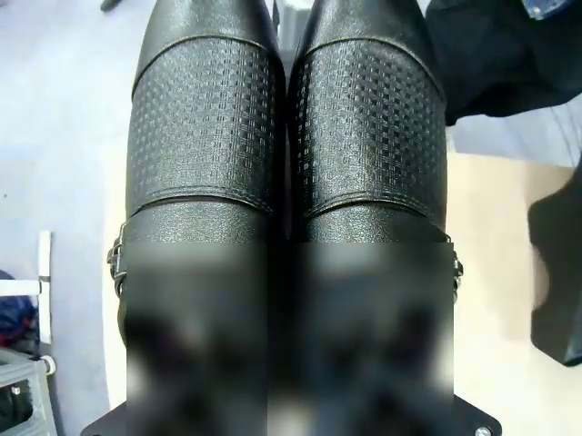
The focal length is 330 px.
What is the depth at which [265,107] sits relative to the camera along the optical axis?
127 mm

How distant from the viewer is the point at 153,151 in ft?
0.390

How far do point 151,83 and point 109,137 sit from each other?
54.12 inches

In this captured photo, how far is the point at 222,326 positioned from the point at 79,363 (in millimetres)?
1440

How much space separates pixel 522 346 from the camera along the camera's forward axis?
0.295 m

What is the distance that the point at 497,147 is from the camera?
48.29 inches

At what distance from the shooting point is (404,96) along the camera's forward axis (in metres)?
0.122

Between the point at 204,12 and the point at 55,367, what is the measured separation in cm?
156.4

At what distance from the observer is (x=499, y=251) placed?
313mm

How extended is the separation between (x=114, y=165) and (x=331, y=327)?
325mm

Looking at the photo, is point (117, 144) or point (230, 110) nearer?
point (230, 110)

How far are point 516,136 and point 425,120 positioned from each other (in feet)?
5.001

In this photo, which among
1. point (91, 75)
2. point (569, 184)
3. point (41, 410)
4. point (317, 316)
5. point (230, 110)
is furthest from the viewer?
point (91, 75)

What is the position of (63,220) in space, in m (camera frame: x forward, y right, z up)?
(1.195, -0.985, 0.013)

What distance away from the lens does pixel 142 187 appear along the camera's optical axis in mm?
118

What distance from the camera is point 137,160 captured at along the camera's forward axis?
0.402 feet

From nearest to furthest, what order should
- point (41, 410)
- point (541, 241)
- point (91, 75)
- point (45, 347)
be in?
point (541, 241) → point (41, 410) → point (45, 347) → point (91, 75)

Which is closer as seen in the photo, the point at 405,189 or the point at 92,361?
the point at 405,189

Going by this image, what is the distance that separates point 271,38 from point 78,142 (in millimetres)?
1496

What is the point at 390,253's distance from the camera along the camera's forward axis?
103mm

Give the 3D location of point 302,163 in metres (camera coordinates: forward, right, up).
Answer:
(0.129, 0.005, 0.023)

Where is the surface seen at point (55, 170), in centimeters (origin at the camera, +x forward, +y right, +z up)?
(123.3, -107.6, 24.3)

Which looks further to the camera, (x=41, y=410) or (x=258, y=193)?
(x=41, y=410)
